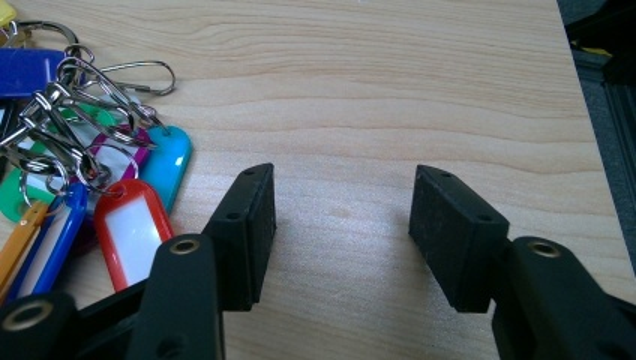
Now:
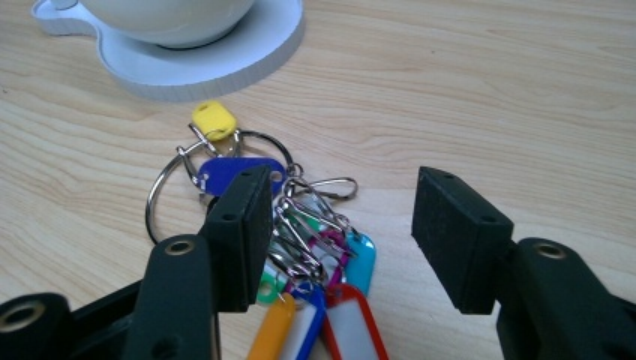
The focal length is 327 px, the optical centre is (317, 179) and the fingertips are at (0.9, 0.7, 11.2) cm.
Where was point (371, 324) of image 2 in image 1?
[162, 226]
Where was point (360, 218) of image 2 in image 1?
[176, 111]
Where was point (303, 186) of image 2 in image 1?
[88, 71]
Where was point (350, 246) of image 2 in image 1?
[153, 140]
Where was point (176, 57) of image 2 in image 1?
out of view
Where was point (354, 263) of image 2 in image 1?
[158, 160]
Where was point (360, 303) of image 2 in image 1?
[149, 201]
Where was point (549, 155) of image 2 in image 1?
[410, 29]
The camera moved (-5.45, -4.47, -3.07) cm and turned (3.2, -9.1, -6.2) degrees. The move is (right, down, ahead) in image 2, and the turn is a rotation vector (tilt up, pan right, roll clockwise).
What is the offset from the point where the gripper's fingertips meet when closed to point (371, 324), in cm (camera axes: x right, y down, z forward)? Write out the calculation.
Same point in image 1: (162, 226)
Lens distortion: small
Without the rotation = (162, 226) rotated by (-3.2, 9.1, 6.2) degrees = (216, 228)
Parallax in x = 216 − 371 = -155 px
Pixels from centre = 216 − 317 = -101 px
Depth = (focal length × move right − pixels from centre × move ahead) ÷ parallax = (327 × (-5.45) − (-101) × (-3.07)) ÷ (-155) = (-1782.15 − 310.07) ÷ (-155) = -2092.22 ÷ (-155) = 13.5 cm
Right of the camera = (x − centre x) × depth ÷ focal length = (371 − 317) × 13.5 ÷ 327 = 2.2 cm
Down from the camera = (y − centre y) × depth ÷ focal length = (324 − 179) × 13.5 ÷ 327 = 6.0 cm
From the fingertips = (right, down, depth) − fingertips = (2.2, 6.0, 13.5) − (0.9, 0.7, 11.2) = (1.3, 5.3, 2.3) cm
Between the fingers? no
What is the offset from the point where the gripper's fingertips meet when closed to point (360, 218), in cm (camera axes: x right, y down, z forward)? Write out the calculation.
Same point in image 1: (176, 111)
Lens distortion: small
Without the rotation = (176, 111) rotated by (-3.2, 9.1, 6.2) degrees = (242, 122)
Parallax in x = 242 − 360 = -118 px
Pixels from centre = 242 − 317 = -75 px
Depth = (focal length × move right − pixels from centre × move ahead) ÷ parallax = (327 × (-5.45) − (-75) × (-3.07)) ÷ (-118) = (-1782.15 − 230.25) ÷ (-118) = -2012.4 ÷ (-118) = 17.1 cm
Right of the camera = (x − centre x) × depth ÷ focal length = (360 − 317) × 17.1 ÷ 327 = 2.2 cm
Down from the camera = (y − centre y) × depth ÷ focal length = (218 − 179) × 17.1 ÷ 327 = 2.0 cm
From the fingertips = (right, down, depth) − fingertips = (2.2, 2.0, 17.1) − (0.9, 0.7, 11.2) = (1.3, 1.3, 5.9) cm
Between the fingers? no
